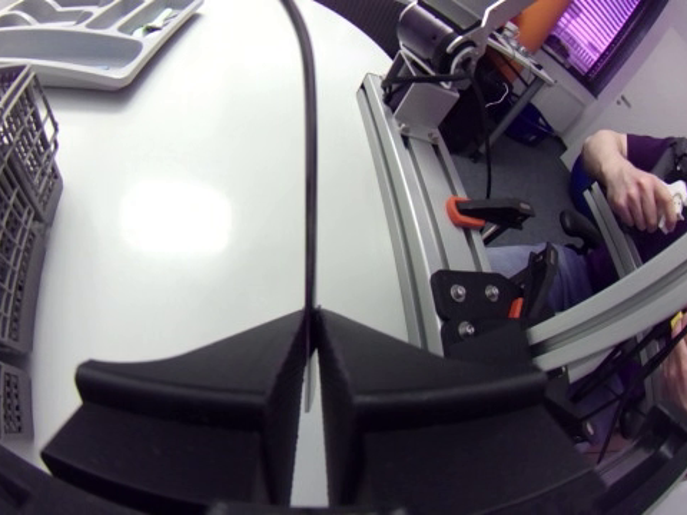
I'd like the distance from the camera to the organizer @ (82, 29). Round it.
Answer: 22 cm.
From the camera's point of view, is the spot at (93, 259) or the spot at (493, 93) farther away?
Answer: The spot at (493, 93).
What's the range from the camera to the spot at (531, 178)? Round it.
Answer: 214 cm.
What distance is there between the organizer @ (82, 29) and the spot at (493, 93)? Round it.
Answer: 170 cm.
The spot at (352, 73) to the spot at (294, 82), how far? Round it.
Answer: 11 cm.
